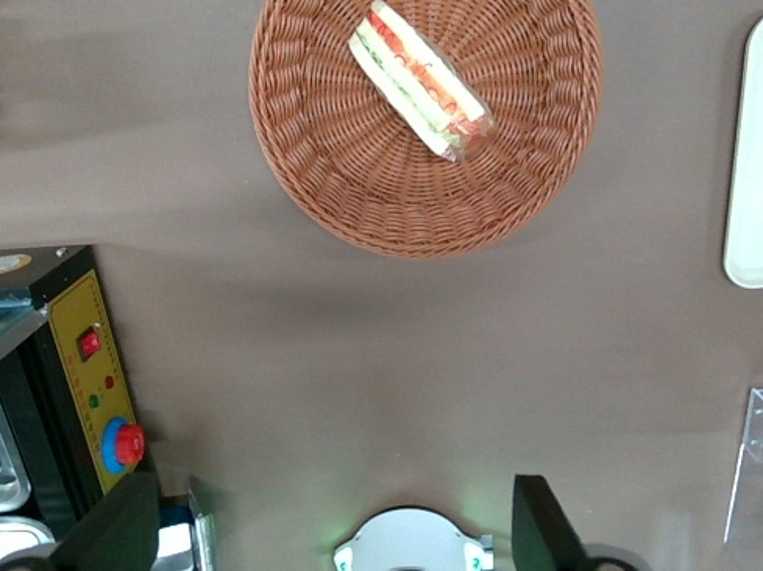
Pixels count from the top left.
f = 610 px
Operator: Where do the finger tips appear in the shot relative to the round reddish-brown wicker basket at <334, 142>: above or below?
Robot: below
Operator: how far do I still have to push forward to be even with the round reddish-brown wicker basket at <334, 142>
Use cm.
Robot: 42.8cm
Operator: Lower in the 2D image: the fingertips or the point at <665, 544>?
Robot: the point at <665, 544>
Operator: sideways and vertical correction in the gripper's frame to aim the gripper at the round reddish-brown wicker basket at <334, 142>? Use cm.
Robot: left by 3.2cm; up by 12.1cm
